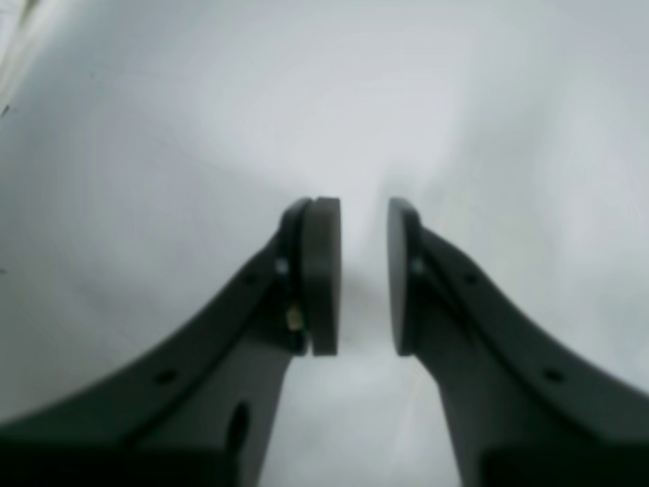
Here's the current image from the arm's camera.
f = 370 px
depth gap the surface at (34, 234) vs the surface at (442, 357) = 0.176 m
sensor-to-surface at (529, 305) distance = 0.165 m
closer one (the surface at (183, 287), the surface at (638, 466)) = the surface at (638, 466)
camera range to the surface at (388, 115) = 0.204 m
